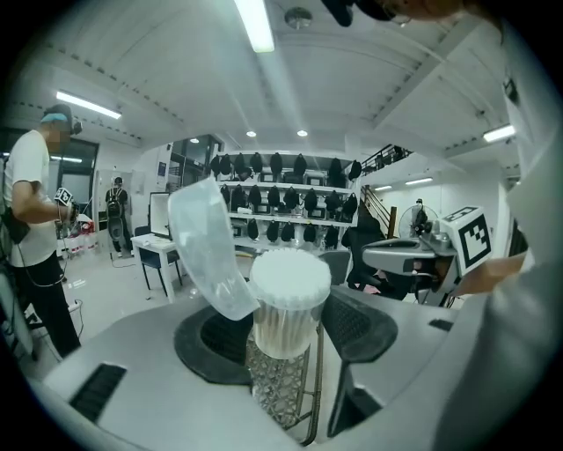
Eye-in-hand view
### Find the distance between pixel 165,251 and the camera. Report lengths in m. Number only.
0.95

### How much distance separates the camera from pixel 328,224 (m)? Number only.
1.58

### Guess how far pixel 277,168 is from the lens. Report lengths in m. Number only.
1.52

